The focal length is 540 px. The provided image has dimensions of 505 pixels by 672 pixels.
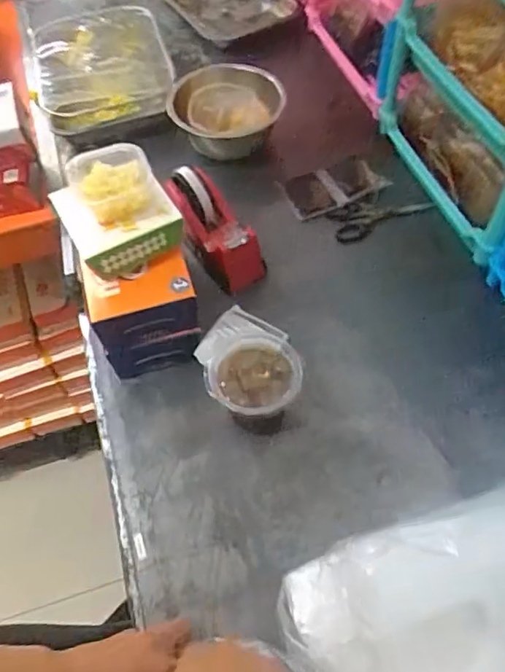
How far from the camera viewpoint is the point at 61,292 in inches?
40.14

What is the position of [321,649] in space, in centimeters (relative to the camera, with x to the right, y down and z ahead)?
(6.0, 27.4, 46.6)

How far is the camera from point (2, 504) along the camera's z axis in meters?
1.446

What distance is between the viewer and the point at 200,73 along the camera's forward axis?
32.18 inches

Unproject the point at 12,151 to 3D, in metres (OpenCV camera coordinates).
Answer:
(-0.332, -0.256, 0.742)

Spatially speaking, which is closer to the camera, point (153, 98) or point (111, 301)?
point (111, 301)

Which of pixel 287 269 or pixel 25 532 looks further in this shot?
pixel 25 532

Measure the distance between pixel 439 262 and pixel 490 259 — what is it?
0.225 ft

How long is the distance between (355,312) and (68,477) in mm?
1104

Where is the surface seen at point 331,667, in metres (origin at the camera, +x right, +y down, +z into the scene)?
(0.068, 0.284, 0.458)

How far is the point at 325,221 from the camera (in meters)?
0.766

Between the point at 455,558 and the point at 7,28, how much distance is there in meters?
1.197

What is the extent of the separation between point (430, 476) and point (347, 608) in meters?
0.162

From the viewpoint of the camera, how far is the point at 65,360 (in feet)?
3.664

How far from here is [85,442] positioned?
1362 mm

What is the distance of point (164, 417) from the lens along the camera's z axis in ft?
1.979

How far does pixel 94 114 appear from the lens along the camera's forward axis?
0.854 metres

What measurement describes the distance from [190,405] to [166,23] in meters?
0.855

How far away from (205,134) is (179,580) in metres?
0.584

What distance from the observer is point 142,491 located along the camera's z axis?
22.16 inches

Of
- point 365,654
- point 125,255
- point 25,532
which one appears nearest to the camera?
point 365,654

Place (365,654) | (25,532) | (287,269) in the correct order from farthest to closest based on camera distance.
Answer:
1. (25,532)
2. (287,269)
3. (365,654)

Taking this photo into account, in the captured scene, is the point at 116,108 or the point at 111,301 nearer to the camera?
the point at 111,301
